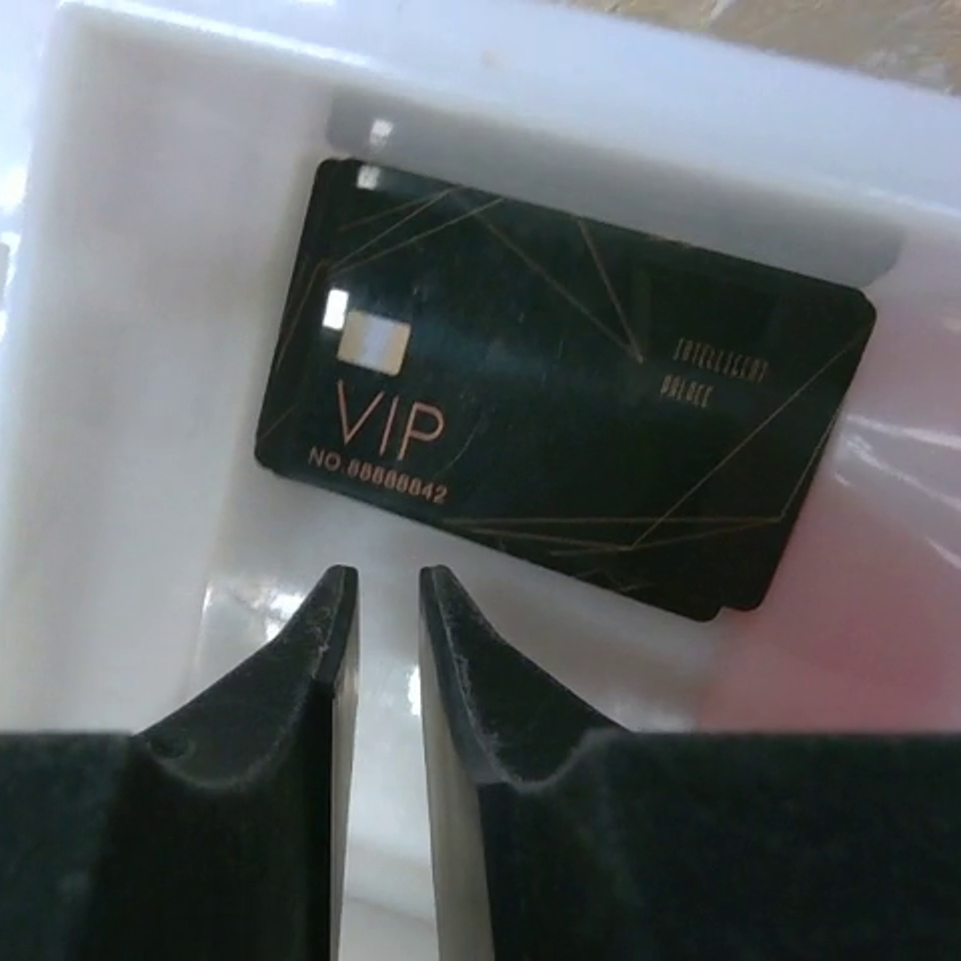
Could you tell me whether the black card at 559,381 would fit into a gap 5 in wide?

Yep.

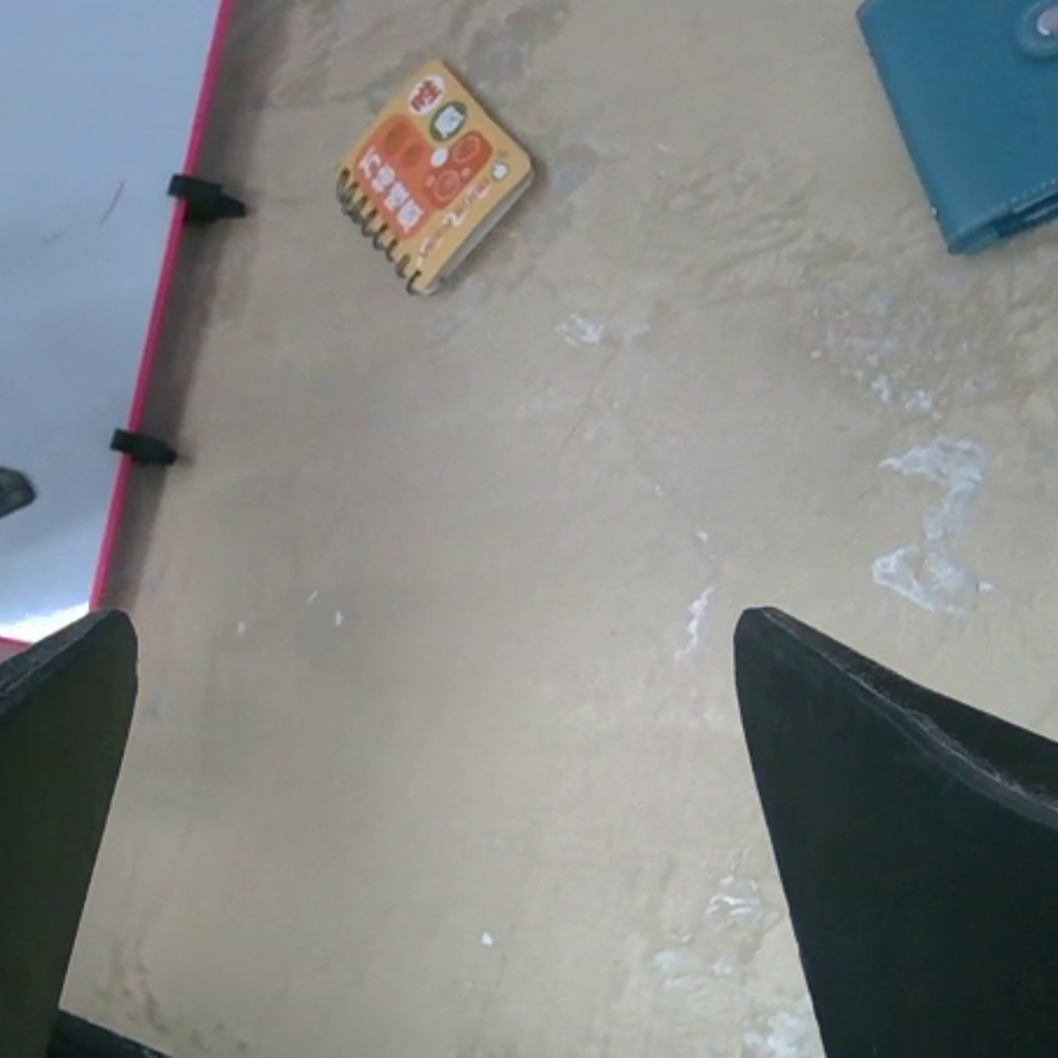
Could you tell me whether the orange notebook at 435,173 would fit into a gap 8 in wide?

Yep.

